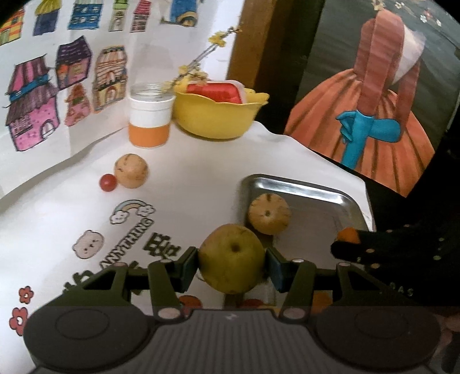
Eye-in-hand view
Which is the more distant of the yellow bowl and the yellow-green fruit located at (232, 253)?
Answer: the yellow bowl
